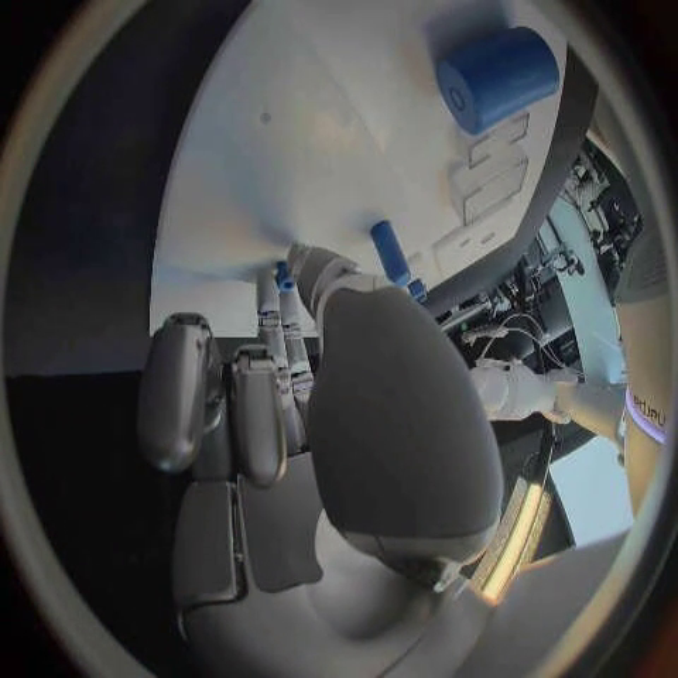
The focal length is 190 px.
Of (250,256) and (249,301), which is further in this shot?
(249,301)

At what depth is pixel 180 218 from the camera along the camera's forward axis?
0.068 m

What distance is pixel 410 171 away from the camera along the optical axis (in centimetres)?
10.1

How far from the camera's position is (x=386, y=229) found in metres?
0.123

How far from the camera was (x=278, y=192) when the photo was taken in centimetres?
8.5

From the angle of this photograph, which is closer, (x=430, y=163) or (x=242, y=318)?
(x=430, y=163)

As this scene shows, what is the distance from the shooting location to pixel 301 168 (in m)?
0.078

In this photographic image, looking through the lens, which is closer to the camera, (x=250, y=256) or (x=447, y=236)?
(x=250, y=256)

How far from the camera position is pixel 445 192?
12.4cm

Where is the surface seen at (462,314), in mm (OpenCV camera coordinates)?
(1096, -156, 1423)

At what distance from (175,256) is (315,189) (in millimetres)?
87

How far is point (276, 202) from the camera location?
0.089 m

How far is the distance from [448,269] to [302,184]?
0.886 ft

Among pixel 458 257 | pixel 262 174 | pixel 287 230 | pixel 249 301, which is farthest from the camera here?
pixel 458 257

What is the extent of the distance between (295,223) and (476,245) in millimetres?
251

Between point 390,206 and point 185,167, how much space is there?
0.126 m

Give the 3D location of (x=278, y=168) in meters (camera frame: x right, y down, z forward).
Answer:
(-0.026, -0.062, 0.073)

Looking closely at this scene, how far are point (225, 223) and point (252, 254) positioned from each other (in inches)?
1.16

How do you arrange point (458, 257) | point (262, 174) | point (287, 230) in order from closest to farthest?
point (262, 174) < point (287, 230) < point (458, 257)

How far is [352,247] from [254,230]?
79 millimetres

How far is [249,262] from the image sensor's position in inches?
4.65

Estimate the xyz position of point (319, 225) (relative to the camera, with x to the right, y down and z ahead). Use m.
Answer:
(-0.010, -0.058, 0.115)

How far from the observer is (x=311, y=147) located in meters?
0.070
